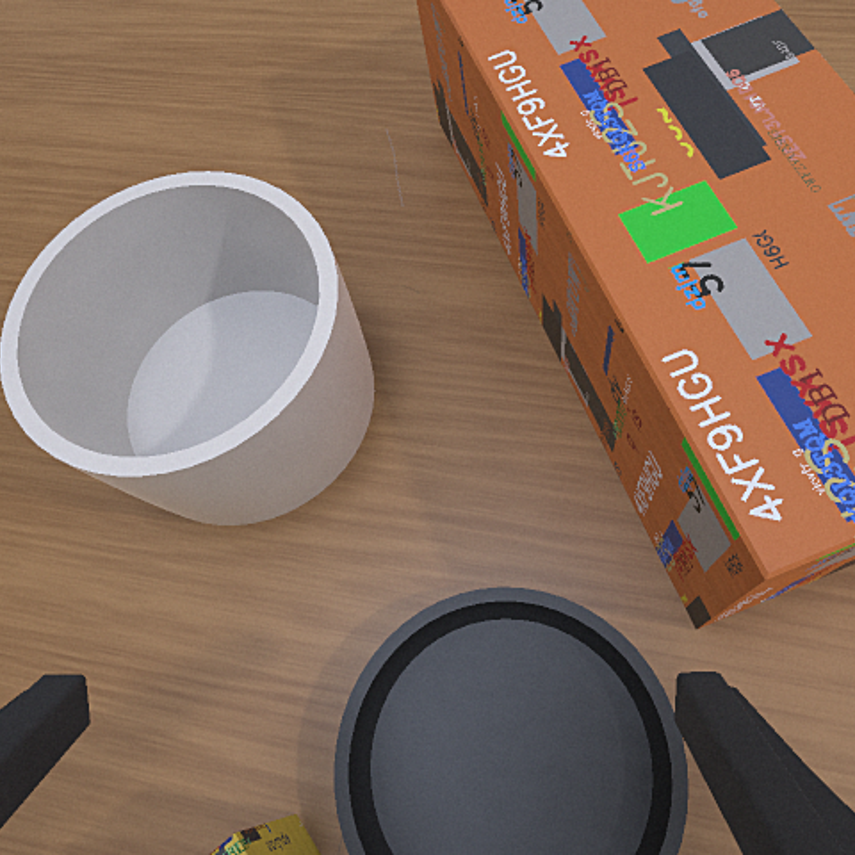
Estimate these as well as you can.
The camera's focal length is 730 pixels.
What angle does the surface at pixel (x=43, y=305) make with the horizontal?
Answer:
89 deg
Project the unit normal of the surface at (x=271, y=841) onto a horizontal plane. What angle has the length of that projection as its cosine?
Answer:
0 deg
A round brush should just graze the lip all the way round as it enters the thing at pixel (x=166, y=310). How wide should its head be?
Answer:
7.8 cm
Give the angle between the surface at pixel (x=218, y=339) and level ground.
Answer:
0 deg
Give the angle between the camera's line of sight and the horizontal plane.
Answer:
66 deg
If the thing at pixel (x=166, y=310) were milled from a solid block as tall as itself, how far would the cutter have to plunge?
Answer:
4.7 cm
